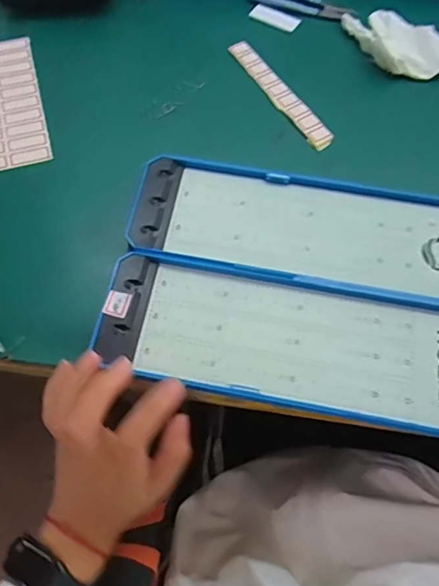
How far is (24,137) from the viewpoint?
0.410 meters

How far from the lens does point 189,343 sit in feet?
1.084

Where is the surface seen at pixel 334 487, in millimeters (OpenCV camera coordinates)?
(91, 155, 408)

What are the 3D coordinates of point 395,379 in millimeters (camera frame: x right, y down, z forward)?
(112, 55, 328)

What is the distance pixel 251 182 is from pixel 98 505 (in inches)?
10.19

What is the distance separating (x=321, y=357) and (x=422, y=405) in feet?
0.217

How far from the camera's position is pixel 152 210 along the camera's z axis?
0.372m

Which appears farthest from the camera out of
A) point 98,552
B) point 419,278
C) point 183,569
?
point 183,569

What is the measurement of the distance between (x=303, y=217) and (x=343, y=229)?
0.030 metres

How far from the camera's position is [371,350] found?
1.104 ft

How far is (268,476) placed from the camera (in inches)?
17.39

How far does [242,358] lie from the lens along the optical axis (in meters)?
0.328

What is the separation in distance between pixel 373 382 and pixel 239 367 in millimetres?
85

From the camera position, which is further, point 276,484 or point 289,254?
point 276,484

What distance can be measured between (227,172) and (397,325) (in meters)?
0.169

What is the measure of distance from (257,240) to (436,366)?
14.6 centimetres

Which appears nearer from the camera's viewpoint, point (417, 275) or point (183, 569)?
point (417, 275)

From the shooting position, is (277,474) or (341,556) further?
(277,474)

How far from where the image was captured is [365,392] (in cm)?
32.3

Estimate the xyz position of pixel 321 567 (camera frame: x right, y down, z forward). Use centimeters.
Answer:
(7.7, 21.0, 39.1)

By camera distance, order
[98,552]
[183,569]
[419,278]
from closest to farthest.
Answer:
[98,552]
[419,278]
[183,569]

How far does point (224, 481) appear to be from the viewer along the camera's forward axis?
449 millimetres

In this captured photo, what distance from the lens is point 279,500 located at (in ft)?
1.396
